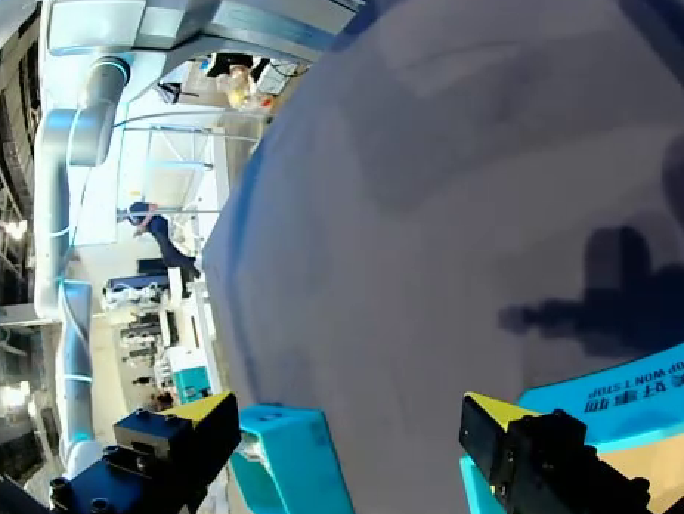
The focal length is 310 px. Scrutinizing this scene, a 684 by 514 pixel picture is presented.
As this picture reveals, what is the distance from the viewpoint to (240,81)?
7.258 ft

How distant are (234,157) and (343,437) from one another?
3.203m

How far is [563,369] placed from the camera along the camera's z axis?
0.234 metres

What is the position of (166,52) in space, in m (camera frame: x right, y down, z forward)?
(-0.444, -0.528, 0.572)

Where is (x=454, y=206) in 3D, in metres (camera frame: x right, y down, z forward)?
(0.128, -0.060, 0.339)

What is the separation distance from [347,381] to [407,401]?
5.05 inches

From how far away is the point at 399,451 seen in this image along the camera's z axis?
0.402 metres

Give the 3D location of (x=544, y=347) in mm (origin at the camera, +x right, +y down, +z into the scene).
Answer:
(201, 87, 253)

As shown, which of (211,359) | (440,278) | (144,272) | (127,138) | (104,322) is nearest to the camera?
(440,278)

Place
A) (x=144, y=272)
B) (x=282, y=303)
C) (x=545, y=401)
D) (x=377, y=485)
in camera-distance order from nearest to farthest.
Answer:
1. (x=545, y=401)
2. (x=377, y=485)
3. (x=282, y=303)
4. (x=144, y=272)

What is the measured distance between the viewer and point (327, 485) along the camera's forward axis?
0.491 m

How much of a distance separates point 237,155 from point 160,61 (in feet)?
8.554

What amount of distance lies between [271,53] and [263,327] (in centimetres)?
83.1

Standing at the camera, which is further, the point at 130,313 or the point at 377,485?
the point at 130,313

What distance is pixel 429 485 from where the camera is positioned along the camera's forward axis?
35.3 centimetres

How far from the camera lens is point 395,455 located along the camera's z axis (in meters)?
0.408

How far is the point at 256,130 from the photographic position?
2.684 metres

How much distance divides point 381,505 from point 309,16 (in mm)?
1167

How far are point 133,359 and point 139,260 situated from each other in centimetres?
326.4

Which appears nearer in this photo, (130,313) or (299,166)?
(299,166)

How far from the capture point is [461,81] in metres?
0.316

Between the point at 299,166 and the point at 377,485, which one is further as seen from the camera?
the point at 299,166

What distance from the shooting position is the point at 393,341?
414mm
